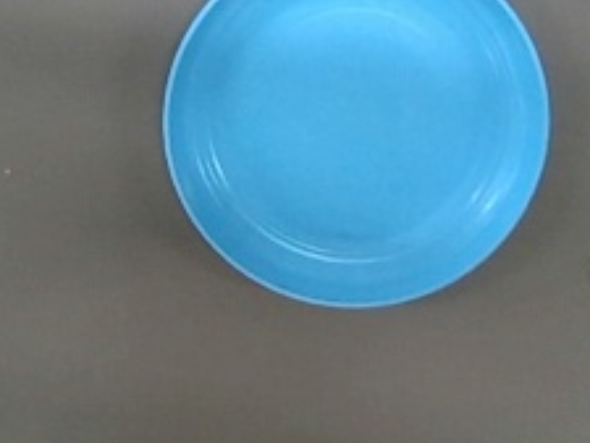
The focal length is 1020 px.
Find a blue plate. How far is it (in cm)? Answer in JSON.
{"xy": [357, 90], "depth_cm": 53.8}
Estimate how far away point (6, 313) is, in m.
0.570
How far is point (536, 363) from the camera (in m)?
0.575
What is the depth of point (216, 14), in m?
0.515
